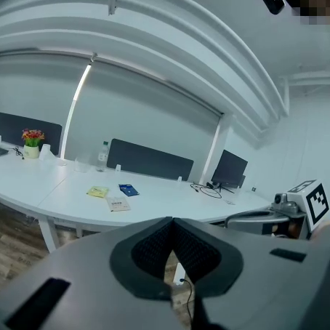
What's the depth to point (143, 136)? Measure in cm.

I'd say 114.3 cm.

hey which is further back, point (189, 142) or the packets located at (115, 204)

It would be point (189, 142).

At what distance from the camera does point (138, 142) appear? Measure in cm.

Depth: 114.1 cm.

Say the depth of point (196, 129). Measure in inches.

52.6 in or so.

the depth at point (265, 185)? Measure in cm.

Roughly 134.7 cm from the viewpoint.

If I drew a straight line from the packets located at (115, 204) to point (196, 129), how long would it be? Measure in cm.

Approximately 125.5 cm.

